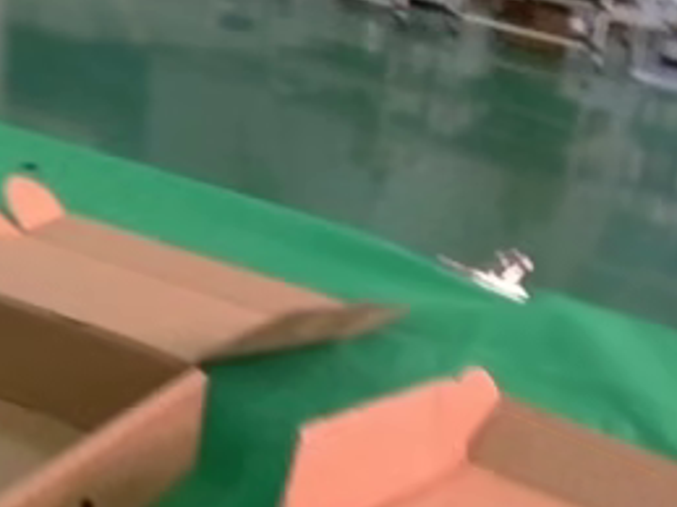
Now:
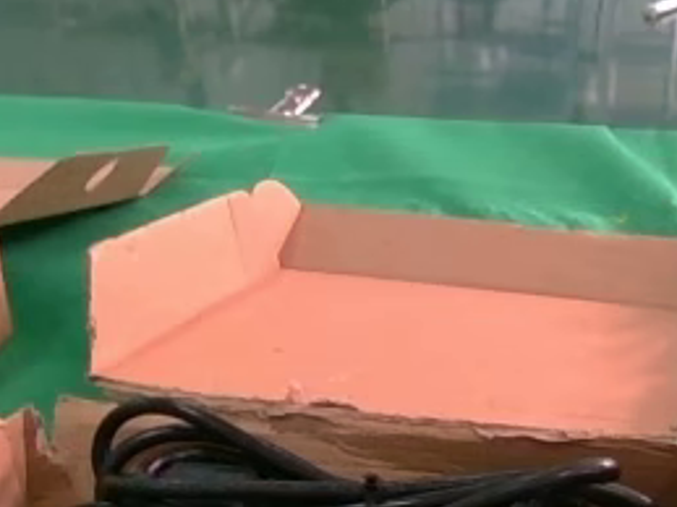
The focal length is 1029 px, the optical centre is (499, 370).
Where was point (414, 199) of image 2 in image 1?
[611, 414]
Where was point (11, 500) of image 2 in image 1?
out of view
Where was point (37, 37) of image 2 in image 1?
[253, 97]
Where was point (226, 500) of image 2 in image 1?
out of view
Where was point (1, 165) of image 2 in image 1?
[215, 269]
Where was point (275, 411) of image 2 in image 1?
out of view
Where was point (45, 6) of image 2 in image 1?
[268, 70]
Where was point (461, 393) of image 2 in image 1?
out of view
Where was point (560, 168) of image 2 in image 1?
out of view
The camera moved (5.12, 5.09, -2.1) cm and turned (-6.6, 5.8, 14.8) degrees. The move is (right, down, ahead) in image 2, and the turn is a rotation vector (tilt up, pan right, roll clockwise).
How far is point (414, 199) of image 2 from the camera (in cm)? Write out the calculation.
Match in image 1: (611, 414)
Lens distortion: small
Corrected for the turn = (611, 414) rotated by (6.6, -5.8, -14.8) degrees = (500, 280)
Parallax in x = 500 − 414 = 86 px
Pixels from centre = 500 − 499 = 1 px
Depth = (focal length × move right − pixels from centre × move ahead) / parallax = (1029 × 5.12 − 1 × (-2.1)) / 86 = (5268.48 − (-2.1)) / 86 = 5270.58 / 86 = 61.3 cm
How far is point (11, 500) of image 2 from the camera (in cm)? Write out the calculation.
Match in image 1: out of view, so can't triangulate
Depth by eye ≈ 35.4 cm
